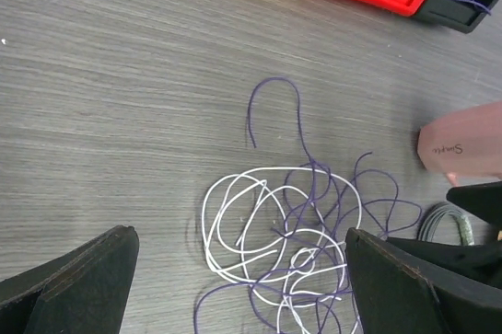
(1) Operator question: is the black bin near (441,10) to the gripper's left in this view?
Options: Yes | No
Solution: No
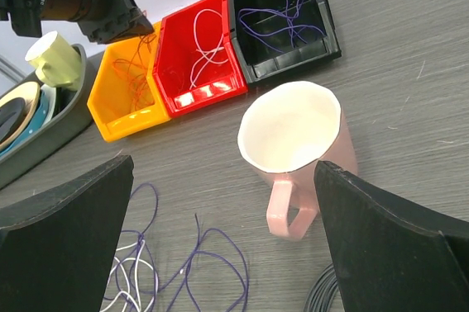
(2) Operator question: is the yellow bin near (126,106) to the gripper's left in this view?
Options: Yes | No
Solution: Yes
